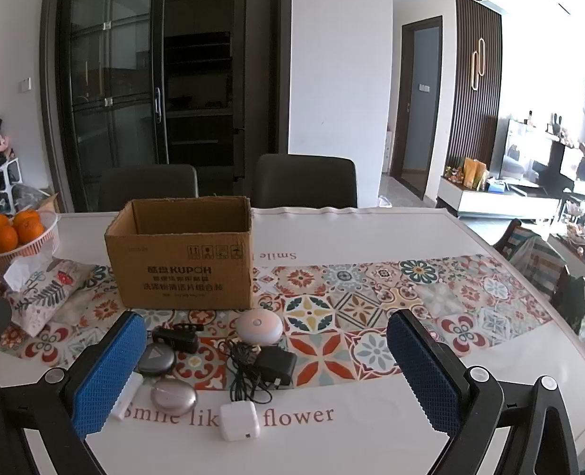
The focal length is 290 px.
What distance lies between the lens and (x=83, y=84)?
128.4 cm

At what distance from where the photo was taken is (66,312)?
414 mm

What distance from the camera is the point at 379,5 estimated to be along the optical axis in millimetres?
1235

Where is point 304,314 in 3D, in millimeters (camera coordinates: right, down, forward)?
(22, 132, 489)

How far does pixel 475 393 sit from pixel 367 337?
408 mm

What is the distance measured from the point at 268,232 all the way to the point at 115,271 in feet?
1.335

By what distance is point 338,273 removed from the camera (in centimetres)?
60.2

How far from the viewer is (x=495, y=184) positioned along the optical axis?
2397mm

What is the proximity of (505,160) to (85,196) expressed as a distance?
4003mm

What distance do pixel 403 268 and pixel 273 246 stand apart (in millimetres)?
304

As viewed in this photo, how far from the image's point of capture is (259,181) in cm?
101.8

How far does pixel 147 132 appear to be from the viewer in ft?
5.007

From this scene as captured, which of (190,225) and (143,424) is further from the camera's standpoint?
(190,225)

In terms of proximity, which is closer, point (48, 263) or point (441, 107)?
point (48, 263)

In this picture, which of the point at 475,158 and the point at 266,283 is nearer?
the point at 266,283

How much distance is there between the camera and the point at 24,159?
4.273 ft

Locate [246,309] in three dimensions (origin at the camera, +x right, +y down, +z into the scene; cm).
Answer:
(-7.8, 12.4, 48.9)

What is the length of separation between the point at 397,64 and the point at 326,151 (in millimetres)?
2671

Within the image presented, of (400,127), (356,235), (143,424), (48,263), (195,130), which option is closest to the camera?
(143,424)

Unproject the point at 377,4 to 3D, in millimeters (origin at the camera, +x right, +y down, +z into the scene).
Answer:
(528, -1323, 1231)

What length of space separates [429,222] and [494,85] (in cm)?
262.2

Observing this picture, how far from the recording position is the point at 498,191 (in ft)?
7.909

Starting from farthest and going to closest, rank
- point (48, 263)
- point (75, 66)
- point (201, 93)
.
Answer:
point (201, 93) > point (75, 66) > point (48, 263)
